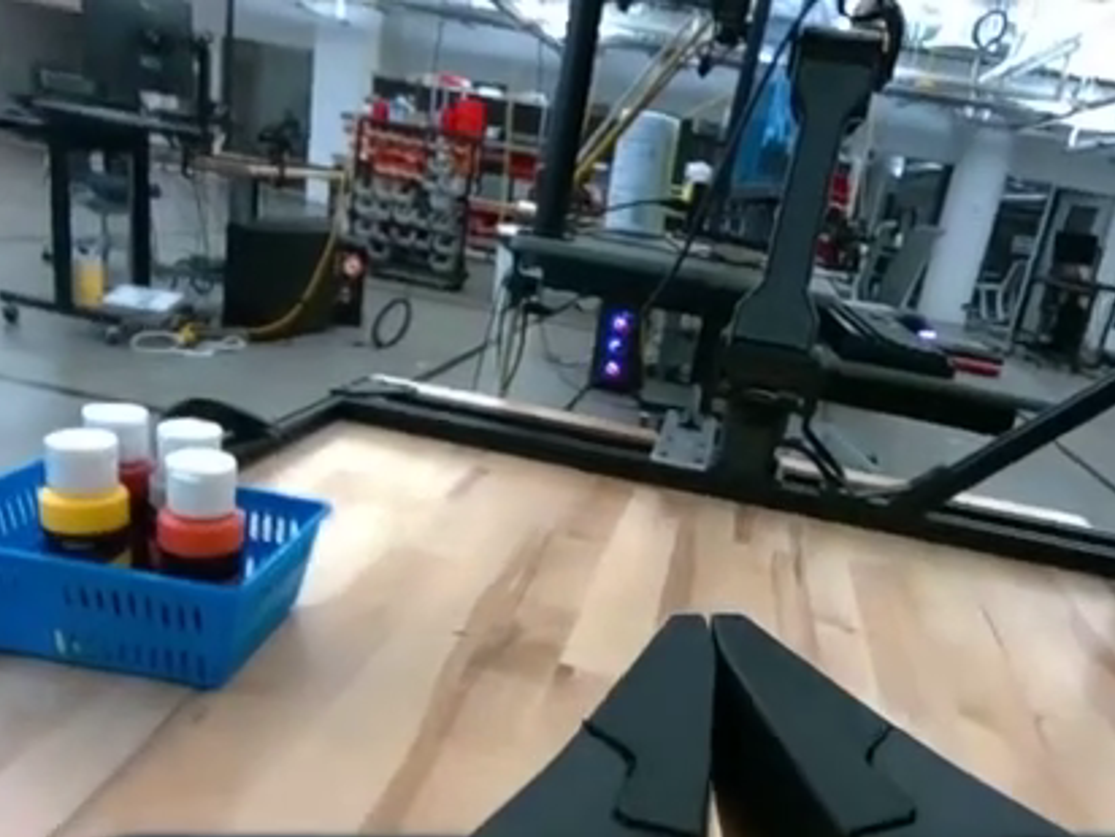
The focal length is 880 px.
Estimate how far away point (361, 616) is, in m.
0.469
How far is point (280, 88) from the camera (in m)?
5.009
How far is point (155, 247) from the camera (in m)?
4.752
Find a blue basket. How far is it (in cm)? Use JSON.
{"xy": [17, 599], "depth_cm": 36.5}
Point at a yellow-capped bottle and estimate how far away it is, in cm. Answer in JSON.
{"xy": [85, 497], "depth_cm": 36.6}
